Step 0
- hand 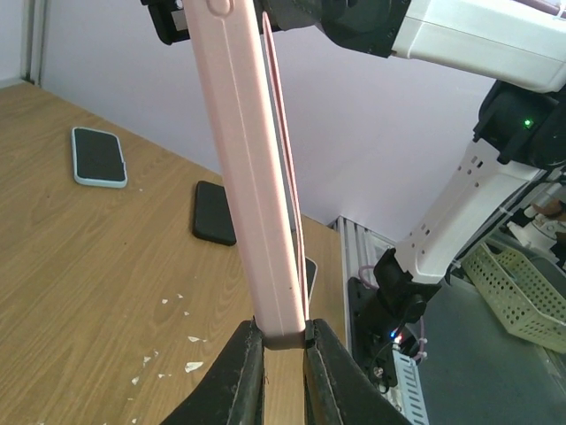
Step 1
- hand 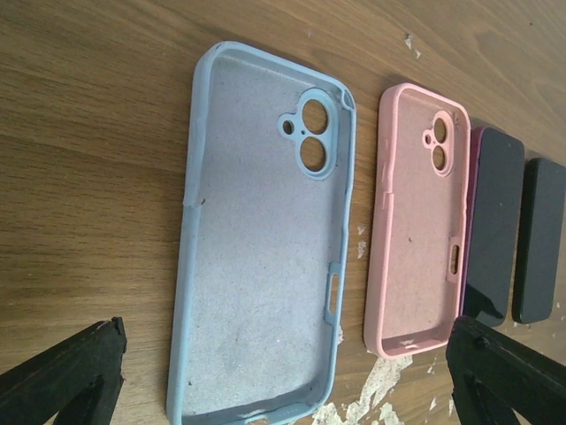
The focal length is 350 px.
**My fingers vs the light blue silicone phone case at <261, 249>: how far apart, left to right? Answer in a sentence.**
My estimate is 0.9 cm left.

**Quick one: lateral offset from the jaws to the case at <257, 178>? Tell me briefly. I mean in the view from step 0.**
Around 0.6 cm left.

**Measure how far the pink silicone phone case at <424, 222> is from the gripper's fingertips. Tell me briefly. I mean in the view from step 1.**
About 14.7 cm.

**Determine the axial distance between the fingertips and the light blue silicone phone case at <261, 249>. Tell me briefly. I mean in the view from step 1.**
Roughly 5.4 cm ahead of the tips.

